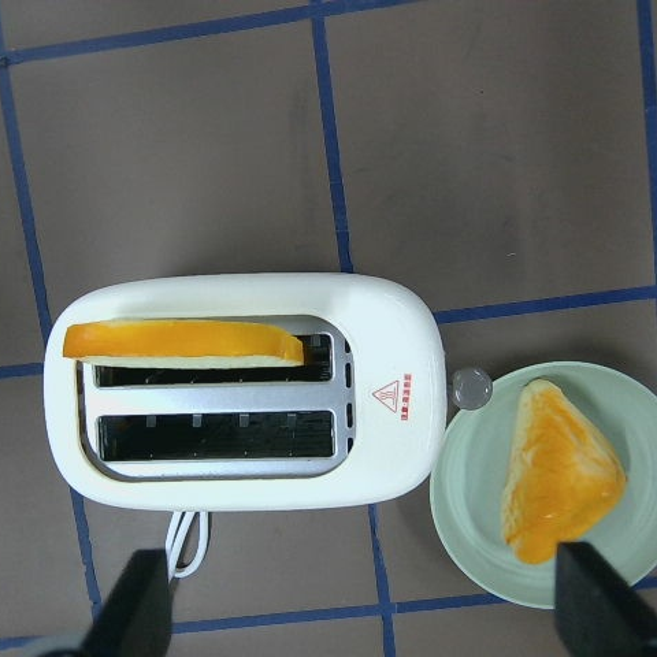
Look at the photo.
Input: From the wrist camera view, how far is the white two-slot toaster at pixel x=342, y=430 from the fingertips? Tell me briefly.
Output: Looks like 18.7 cm.
